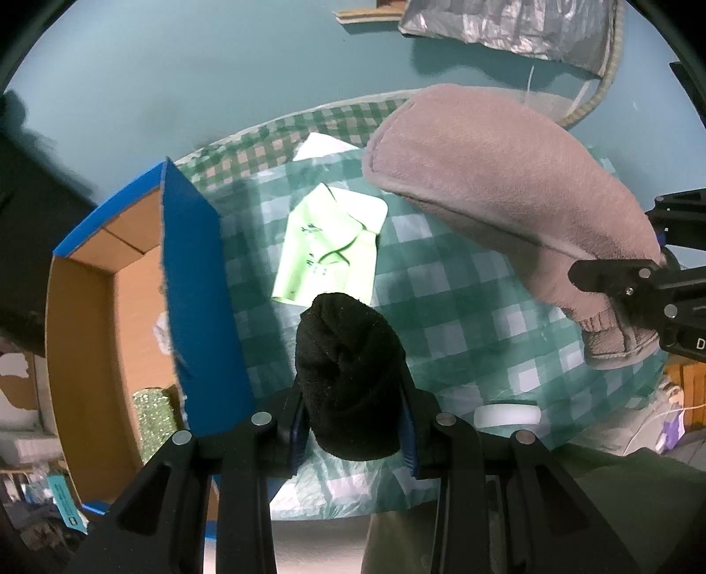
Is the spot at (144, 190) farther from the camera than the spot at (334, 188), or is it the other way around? The spot at (334, 188)
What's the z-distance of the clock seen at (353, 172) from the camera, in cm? Not in frame
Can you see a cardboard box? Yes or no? Yes
